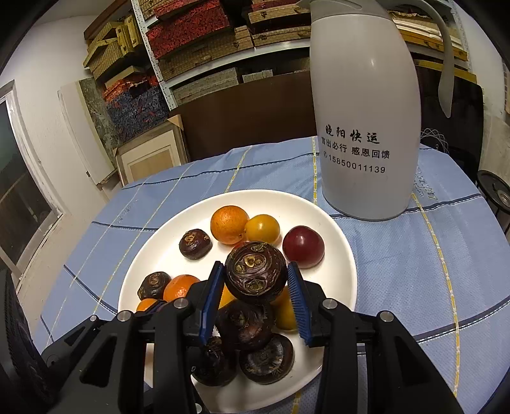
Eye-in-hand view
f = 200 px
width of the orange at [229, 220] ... 4 centimeters.
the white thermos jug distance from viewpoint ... 13 centimeters.
